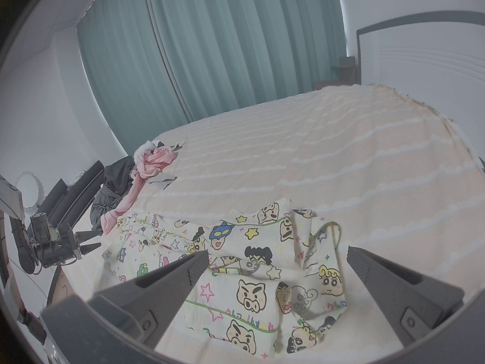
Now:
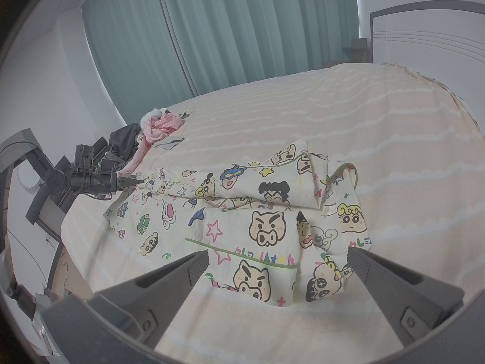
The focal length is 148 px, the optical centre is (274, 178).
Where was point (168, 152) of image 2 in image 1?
[161, 192]
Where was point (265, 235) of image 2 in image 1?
[250, 302]
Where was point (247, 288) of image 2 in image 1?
[238, 342]
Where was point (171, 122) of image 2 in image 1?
[164, 157]
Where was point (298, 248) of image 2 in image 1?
[278, 316]
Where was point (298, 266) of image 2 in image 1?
[278, 329]
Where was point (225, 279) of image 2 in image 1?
[219, 333]
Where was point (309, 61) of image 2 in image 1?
[299, 83]
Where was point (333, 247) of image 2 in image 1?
[313, 307]
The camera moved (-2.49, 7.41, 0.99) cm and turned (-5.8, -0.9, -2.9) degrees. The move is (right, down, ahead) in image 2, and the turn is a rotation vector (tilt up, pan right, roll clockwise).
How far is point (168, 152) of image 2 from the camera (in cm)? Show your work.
Same point in image 1: (161, 192)
Lens distortion: too large to triangulate
Estimated depth ≈ 45.2 cm
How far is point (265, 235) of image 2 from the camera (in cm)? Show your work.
Same point in image 1: (250, 302)
Lens distortion: too large to triangulate
Estimated depth ≈ 15.3 cm
